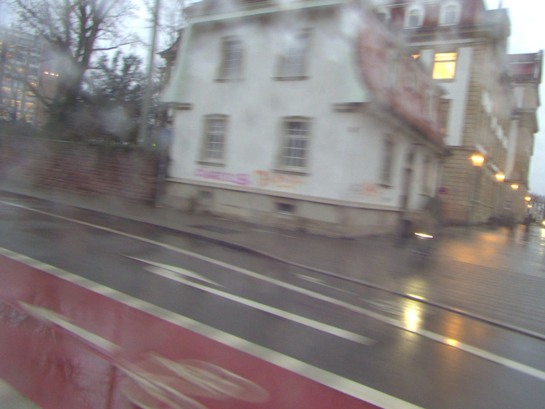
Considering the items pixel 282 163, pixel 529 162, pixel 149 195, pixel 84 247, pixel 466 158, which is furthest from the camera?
pixel 529 162

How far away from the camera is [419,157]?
18.7 m

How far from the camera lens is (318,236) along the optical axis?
1334 centimetres

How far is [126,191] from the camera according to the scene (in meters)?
18.5

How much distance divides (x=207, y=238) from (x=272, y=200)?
13.5ft

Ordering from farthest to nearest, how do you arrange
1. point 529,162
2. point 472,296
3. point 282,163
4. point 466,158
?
1. point 529,162
2. point 466,158
3. point 282,163
4. point 472,296

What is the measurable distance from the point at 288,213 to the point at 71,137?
1499cm

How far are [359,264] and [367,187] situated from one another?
17.4ft

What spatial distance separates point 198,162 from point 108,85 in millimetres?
11279

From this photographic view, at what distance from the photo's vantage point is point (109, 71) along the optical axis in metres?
26.6

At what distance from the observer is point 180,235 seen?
38.1ft

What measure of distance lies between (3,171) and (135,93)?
28.4ft

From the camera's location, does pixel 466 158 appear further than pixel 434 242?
Yes

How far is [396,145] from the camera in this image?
16.1 meters

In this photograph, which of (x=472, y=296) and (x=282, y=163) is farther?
(x=282, y=163)

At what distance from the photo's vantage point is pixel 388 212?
15.9m

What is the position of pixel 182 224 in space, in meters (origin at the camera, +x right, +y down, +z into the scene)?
(-2.77, 0.61, 13.09)

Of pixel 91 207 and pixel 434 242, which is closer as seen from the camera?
pixel 434 242

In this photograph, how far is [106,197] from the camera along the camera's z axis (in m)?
19.2

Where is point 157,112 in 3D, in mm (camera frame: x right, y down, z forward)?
(-7295, -5702, 27069)

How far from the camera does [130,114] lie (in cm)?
2511

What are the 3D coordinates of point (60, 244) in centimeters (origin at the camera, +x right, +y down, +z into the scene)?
(-390, 71, 806)

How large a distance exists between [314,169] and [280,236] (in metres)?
2.90
